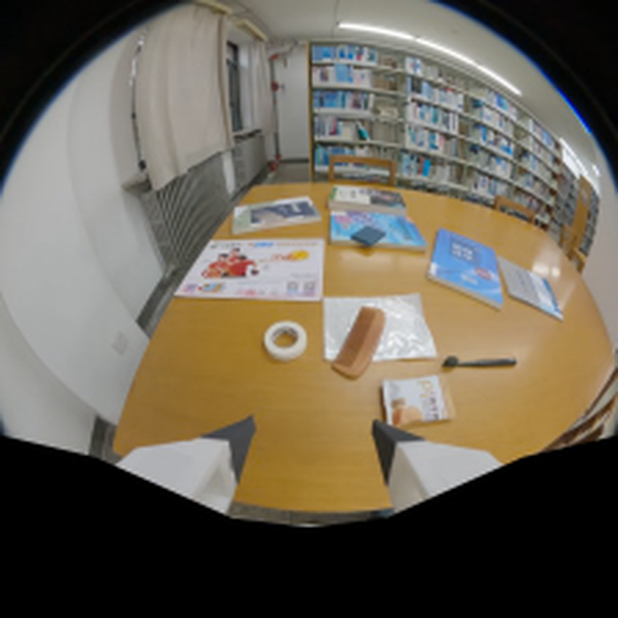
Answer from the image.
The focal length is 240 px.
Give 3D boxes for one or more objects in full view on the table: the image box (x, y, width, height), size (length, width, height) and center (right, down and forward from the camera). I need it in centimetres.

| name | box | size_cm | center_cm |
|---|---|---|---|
| white tape roll | [265, 323, 41, 38] | [6.2, 6.2, 1.6] | [-3.6, 5.4, 38.0] |

